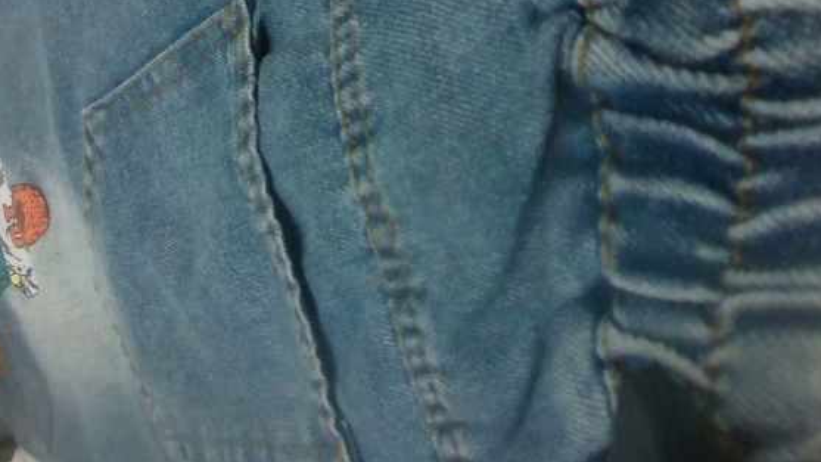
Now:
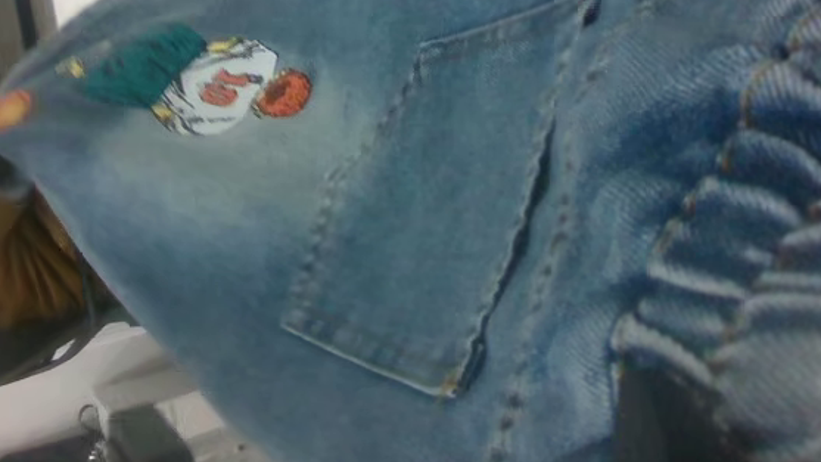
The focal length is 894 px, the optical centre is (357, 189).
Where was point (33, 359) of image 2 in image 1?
out of view
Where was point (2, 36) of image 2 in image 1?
out of view
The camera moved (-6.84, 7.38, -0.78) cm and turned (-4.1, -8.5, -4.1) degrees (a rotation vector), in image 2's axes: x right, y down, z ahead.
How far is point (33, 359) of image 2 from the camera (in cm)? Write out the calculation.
Match in image 1: out of view, so can't triangulate
Depth ≈ 239.8 cm
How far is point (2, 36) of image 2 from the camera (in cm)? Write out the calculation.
Match in image 1: out of view, so can't triangulate
Depth ≈ 182.5 cm
